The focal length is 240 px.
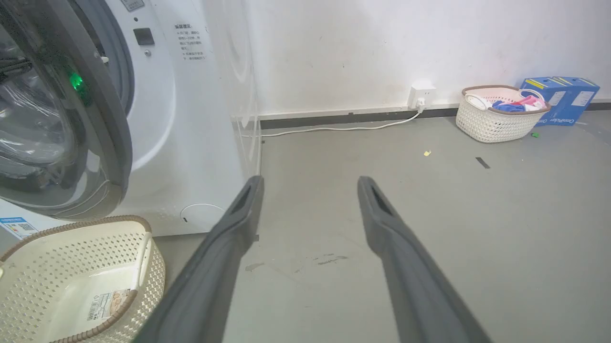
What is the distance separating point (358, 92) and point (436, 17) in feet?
1.203

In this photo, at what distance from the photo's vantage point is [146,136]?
16.54 inches

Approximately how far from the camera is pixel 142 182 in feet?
1.535

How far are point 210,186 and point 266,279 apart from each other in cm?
25.2

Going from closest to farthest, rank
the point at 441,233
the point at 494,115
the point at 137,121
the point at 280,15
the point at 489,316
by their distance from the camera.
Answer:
the point at 137,121, the point at 489,316, the point at 441,233, the point at 280,15, the point at 494,115

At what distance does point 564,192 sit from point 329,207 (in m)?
0.764

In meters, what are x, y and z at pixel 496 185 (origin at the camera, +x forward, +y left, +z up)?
(0.741, -0.625, -0.051)

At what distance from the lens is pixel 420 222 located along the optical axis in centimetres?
65.0

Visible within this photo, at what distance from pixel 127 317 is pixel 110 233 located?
0.728ft

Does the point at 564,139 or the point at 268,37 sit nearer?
the point at 268,37

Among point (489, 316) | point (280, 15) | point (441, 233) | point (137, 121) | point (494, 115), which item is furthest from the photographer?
point (494, 115)

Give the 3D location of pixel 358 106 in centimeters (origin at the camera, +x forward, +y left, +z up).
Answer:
(100.0, -23.2, 27.1)

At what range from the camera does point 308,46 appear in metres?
0.826

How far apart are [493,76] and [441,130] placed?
320 millimetres

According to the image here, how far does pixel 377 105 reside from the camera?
3.306ft

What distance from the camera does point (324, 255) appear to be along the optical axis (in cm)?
58.4

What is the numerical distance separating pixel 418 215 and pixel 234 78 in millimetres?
597

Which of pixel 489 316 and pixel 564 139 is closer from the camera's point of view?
pixel 489 316

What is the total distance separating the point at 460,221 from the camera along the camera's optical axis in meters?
0.645

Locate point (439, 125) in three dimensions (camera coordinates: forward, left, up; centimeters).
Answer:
(102.9, -60.2, 19.9)

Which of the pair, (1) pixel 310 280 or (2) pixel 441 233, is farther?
(2) pixel 441 233

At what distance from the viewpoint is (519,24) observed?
2.755 ft

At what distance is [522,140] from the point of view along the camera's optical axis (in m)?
0.929
